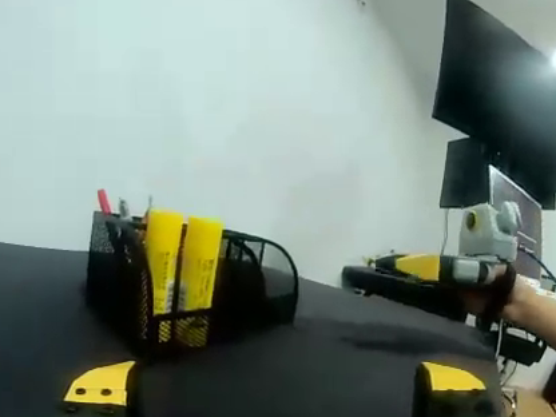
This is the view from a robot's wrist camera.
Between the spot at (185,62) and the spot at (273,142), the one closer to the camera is the spot at (185,62).
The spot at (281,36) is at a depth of 86.4 cm.
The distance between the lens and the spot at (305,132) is 100.3 cm.
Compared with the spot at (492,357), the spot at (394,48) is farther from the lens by 130.8 cm.
